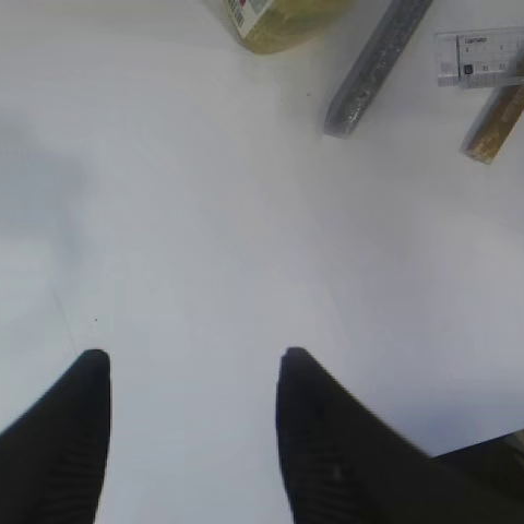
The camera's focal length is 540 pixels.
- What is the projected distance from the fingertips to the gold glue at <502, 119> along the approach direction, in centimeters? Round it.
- roughly 21 cm
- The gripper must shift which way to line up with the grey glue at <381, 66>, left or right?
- right
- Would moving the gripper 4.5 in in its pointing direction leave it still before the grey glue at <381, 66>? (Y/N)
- Y
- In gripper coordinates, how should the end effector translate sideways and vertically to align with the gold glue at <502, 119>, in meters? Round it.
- right by 0.18 m, up by 0.03 m
